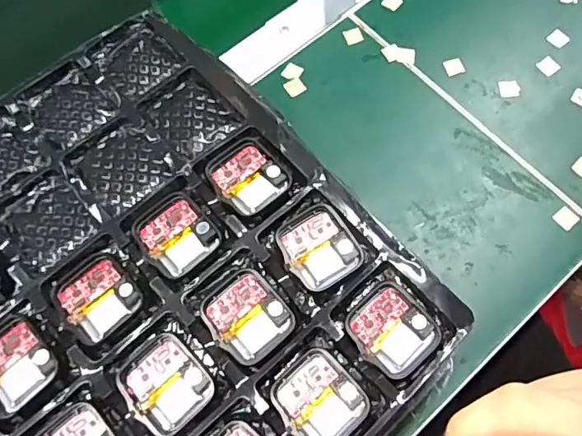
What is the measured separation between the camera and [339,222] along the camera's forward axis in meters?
0.27

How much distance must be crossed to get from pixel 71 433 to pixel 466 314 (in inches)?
7.95

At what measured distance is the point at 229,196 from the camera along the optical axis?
11.01 inches

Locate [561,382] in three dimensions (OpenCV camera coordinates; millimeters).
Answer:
(120, 72, 207)

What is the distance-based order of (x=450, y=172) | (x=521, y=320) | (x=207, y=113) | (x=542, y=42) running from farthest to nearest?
(x=542, y=42) → (x=450, y=172) → (x=521, y=320) → (x=207, y=113)

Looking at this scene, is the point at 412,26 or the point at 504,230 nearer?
the point at 504,230

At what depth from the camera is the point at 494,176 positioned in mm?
394

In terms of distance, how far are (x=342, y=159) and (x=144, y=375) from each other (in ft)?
0.77

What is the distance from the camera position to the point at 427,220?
0.39 meters

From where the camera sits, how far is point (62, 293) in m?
0.27

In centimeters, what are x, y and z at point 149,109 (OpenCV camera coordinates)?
(-8.5, -6.7, 31.5)

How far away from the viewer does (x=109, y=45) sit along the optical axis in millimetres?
335

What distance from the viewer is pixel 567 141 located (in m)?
0.40

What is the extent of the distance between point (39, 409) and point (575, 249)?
14.40 inches

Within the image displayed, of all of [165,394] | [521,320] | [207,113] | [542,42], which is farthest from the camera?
[542,42]

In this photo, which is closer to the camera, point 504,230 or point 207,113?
point 207,113

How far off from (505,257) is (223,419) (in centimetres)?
24.4

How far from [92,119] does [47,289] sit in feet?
0.35

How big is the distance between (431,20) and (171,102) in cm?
27.4

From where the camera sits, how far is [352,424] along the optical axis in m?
0.24

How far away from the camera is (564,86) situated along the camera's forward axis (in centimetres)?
42.0

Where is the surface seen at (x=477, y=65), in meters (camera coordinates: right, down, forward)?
(0.169, -0.137, 0.434)

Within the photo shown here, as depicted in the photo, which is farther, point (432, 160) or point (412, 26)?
point (412, 26)
